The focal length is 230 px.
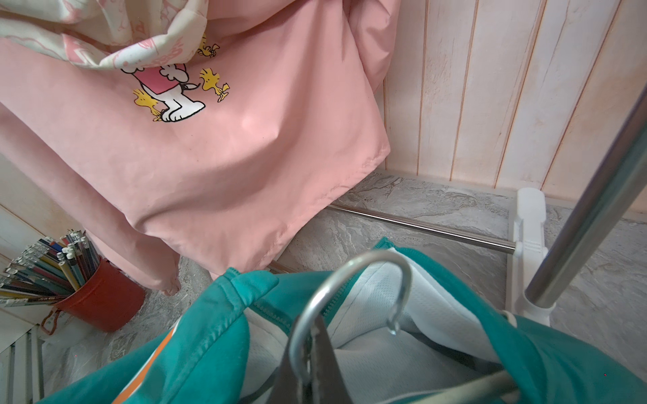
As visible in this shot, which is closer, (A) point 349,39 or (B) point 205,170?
(B) point 205,170

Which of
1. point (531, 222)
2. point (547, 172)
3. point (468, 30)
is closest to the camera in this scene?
point (531, 222)

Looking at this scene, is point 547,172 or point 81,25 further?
point 547,172

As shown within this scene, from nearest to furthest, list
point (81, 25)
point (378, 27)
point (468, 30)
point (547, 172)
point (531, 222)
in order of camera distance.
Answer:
1. point (81, 25)
2. point (378, 27)
3. point (531, 222)
4. point (468, 30)
5. point (547, 172)

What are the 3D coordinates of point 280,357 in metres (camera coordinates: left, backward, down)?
(0.020, -0.149, 0.098)

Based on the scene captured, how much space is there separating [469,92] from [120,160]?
50.4cm

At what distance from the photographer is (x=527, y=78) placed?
1.098ft

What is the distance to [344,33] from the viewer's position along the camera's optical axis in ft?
0.903

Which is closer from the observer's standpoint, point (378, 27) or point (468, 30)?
point (378, 27)

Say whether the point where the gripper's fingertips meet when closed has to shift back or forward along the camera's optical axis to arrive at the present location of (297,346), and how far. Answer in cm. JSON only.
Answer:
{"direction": "back", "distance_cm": 2.1}

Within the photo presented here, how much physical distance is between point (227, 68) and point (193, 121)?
75mm

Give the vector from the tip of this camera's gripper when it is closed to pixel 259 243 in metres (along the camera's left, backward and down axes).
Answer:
(0.075, -0.232, 0.010)

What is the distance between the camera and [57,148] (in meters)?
0.207

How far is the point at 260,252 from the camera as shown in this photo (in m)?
0.329

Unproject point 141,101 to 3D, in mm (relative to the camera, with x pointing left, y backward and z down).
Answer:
(171, -229, -93)

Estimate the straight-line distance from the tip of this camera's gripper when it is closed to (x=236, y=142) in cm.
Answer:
21.8

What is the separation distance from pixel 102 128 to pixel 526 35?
526mm

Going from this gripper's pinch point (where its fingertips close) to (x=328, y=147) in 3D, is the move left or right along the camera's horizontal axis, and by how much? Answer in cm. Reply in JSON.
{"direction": "right", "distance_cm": 2.5}

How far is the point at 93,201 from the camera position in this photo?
252 millimetres

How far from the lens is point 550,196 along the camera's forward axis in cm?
39.6

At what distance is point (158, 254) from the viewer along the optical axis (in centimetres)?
32.2

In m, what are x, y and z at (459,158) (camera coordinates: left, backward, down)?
(-0.299, -0.453, -0.077)

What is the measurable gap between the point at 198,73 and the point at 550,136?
20.39 inches

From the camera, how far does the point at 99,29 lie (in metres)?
0.169

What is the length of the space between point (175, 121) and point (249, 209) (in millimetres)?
134

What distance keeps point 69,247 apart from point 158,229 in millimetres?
240

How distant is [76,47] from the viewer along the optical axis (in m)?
0.164
